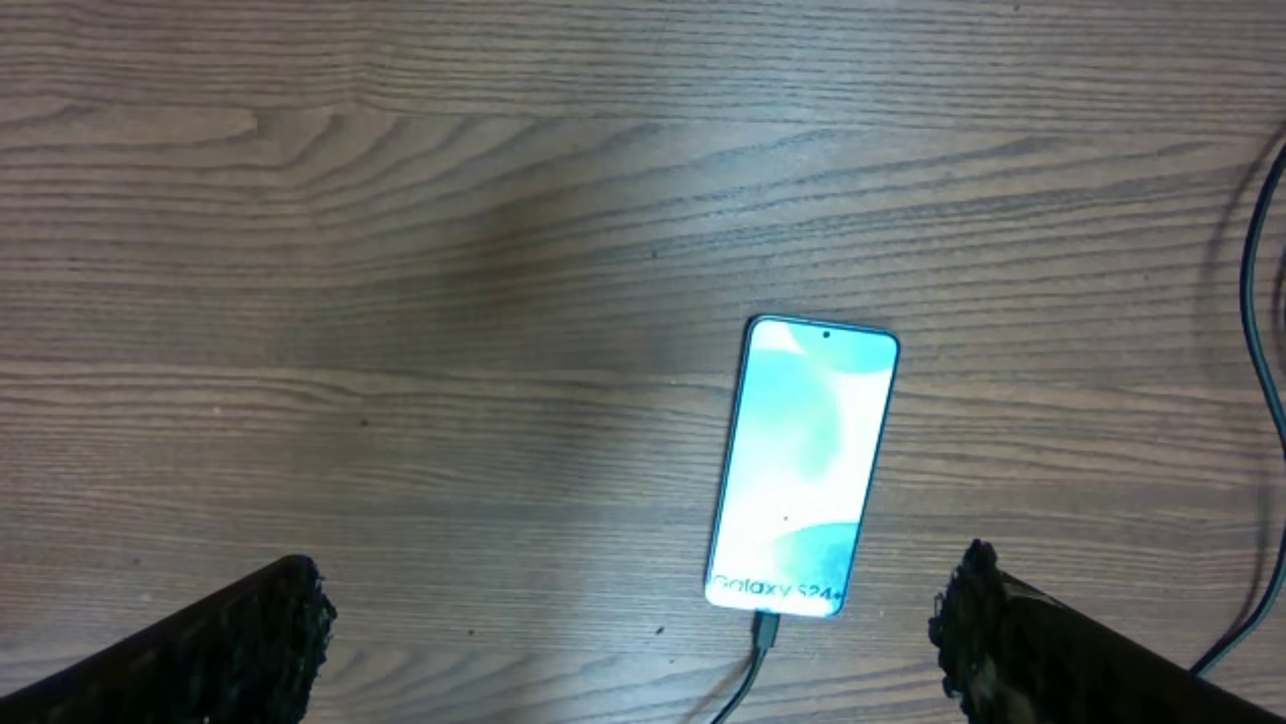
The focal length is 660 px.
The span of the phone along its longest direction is 6.2 inches.
